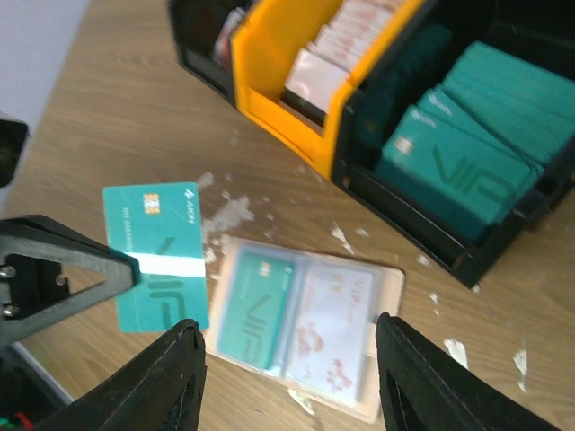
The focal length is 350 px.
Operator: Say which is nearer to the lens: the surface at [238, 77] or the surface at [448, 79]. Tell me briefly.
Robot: I'd say the surface at [448, 79].
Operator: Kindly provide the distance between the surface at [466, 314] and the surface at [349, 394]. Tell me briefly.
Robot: Best guess: 9.4cm.
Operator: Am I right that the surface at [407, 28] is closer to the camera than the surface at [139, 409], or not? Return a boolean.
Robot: False
